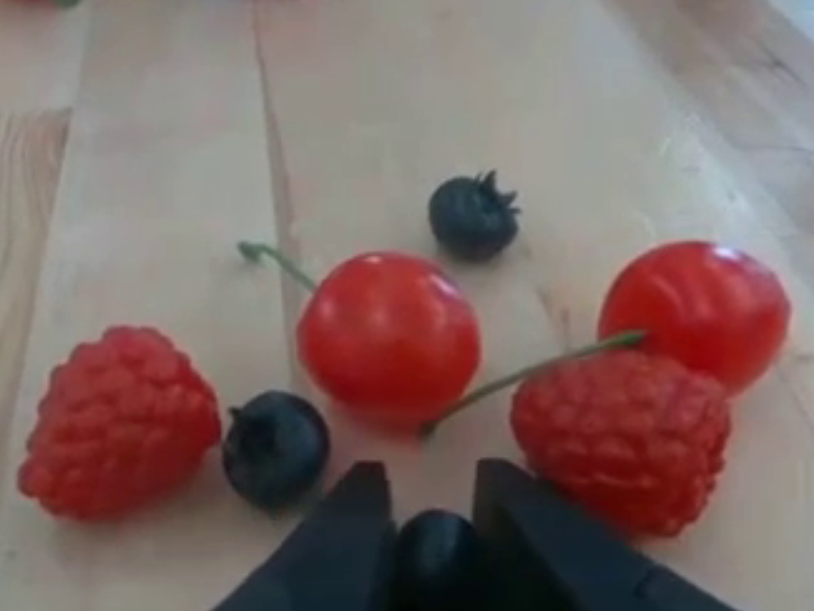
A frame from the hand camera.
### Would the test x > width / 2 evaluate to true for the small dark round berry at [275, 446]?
No

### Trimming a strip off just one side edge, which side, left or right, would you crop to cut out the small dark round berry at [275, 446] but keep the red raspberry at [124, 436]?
Right

